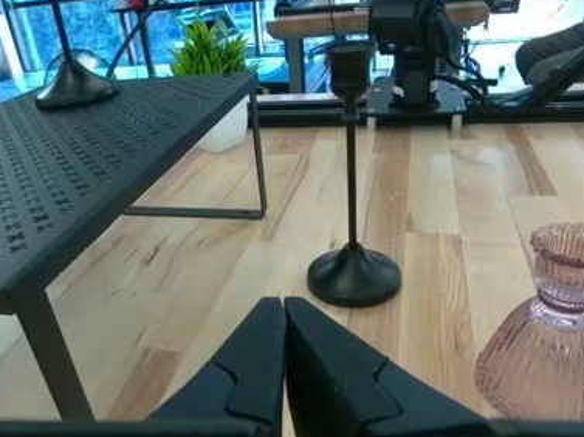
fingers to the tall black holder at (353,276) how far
273 mm.

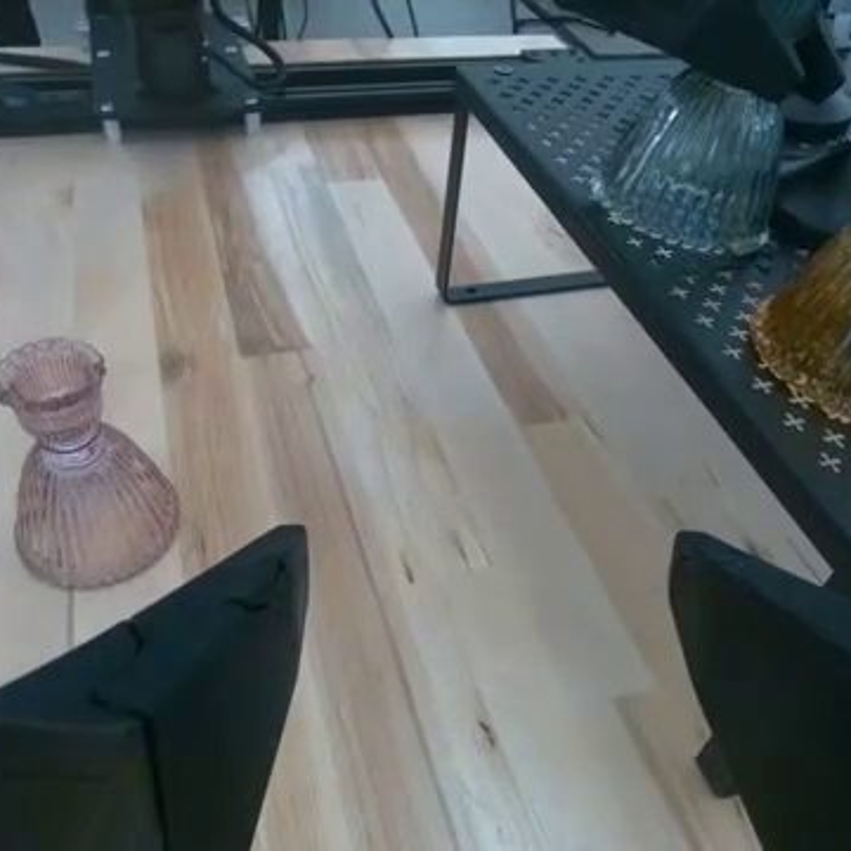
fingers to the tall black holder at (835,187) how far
258 mm.

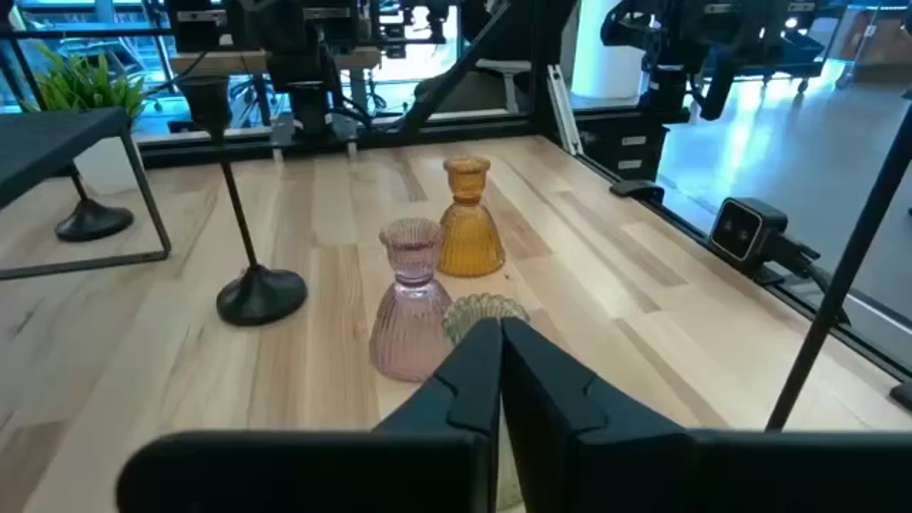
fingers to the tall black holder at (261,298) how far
305 mm.

